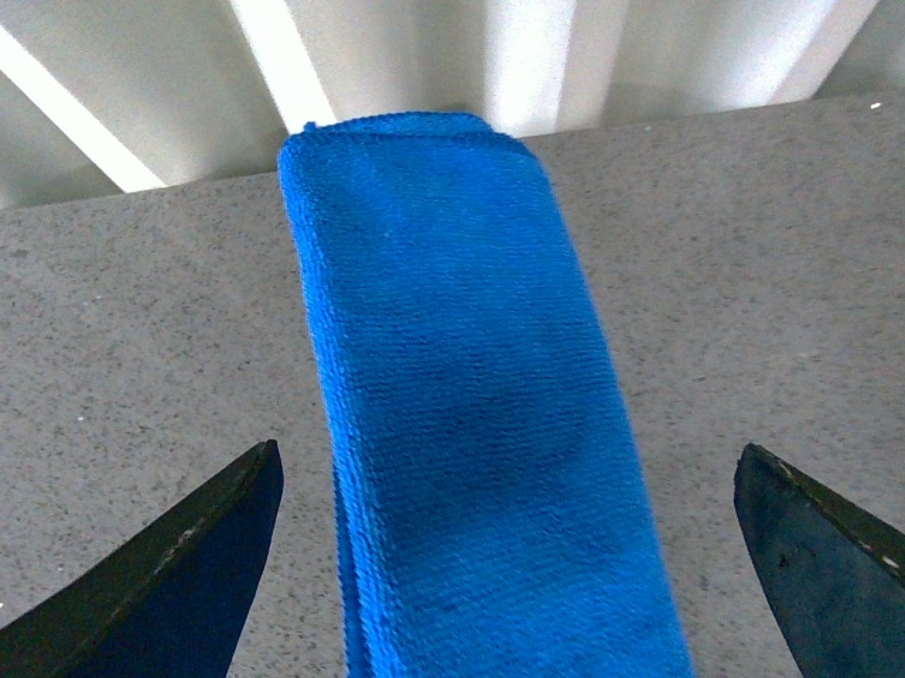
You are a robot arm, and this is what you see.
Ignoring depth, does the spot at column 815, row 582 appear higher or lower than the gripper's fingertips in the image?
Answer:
The spot at column 815, row 582 is lower in the image.
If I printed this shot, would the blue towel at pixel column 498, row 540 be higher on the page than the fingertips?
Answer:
No.
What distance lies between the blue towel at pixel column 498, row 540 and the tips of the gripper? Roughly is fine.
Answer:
I estimate 2 in.
